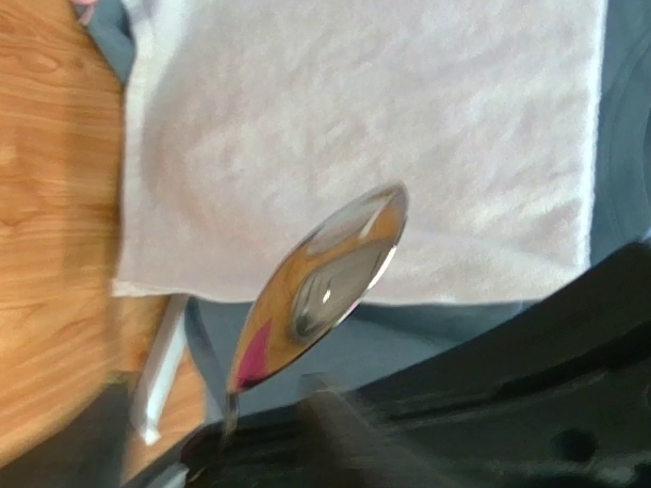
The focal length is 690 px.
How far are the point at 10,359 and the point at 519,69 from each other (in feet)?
1.329

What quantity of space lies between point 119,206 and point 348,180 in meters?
0.205

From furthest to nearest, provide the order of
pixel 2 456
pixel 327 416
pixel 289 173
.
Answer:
pixel 289 173 → pixel 2 456 → pixel 327 416

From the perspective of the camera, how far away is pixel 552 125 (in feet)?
1.644

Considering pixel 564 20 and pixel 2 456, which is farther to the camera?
pixel 564 20

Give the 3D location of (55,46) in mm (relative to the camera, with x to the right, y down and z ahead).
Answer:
(-196, -144, 491)

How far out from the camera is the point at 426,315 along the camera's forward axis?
55.2cm

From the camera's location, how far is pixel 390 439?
104 millimetres

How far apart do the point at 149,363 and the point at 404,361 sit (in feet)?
0.815

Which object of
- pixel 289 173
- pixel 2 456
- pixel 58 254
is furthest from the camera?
pixel 289 173

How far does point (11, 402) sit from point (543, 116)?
0.416 metres

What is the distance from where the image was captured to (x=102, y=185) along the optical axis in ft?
1.841

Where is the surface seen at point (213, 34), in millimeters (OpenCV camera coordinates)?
(-94, -172, 576)

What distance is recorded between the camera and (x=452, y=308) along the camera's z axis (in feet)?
1.794

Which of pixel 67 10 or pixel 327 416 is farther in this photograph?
pixel 67 10

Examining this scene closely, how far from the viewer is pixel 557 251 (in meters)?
0.488

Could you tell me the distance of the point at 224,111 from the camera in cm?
55.9

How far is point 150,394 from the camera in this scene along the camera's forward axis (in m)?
0.631

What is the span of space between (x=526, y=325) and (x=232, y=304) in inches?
15.33

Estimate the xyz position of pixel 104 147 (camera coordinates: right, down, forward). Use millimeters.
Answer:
(-184, -81, 563)

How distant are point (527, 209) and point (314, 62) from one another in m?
0.192

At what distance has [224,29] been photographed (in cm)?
57.4

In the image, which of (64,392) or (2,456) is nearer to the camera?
(2,456)
